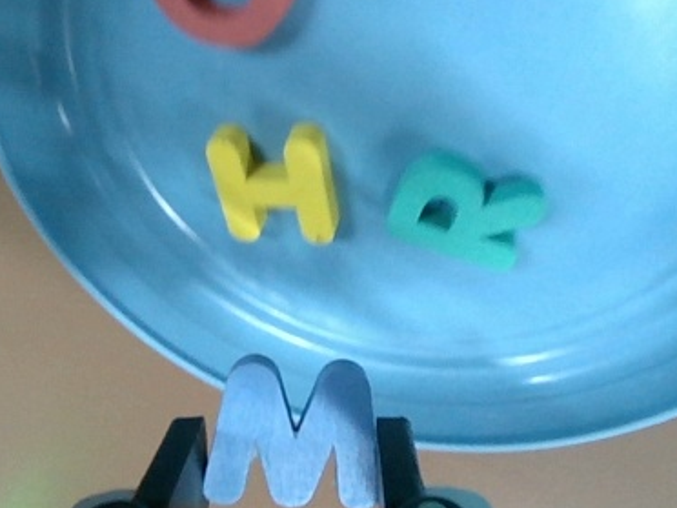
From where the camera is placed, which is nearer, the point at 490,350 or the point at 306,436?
the point at 306,436

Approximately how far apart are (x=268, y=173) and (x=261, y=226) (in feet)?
0.06

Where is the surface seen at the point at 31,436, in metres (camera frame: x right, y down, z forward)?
(-0.124, 0.073, 0.291)

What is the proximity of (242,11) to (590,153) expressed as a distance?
3.29 inches

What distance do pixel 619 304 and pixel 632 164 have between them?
0.134ft

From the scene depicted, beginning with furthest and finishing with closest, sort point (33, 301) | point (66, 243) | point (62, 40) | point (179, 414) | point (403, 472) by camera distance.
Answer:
1. point (179, 414)
2. point (33, 301)
3. point (66, 243)
4. point (62, 40)
5. point (403, 472)

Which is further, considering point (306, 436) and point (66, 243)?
point (66, 243)

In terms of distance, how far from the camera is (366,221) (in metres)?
0.18

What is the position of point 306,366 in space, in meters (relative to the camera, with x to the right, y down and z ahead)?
(-0.009, 0.032, 0.208)

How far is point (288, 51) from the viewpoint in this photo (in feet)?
0.51

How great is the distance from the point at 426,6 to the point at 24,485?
281mm

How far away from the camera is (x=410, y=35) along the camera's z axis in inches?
5.84

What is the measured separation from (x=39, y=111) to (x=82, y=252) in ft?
0.13

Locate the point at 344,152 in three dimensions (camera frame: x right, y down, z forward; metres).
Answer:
(0.002, -0.025, 0.170)

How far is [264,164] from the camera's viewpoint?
0.18m

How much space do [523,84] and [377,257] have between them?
0.06 m

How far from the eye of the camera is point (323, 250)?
0.19m

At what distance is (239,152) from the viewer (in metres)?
0.17

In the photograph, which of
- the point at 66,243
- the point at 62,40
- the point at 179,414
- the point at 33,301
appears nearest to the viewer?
the point at 62,40

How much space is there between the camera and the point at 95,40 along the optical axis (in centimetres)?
15.9

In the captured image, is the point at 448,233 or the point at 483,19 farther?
the point at 448,233

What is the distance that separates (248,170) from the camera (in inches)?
6.87

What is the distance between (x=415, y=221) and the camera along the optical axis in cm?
17.1
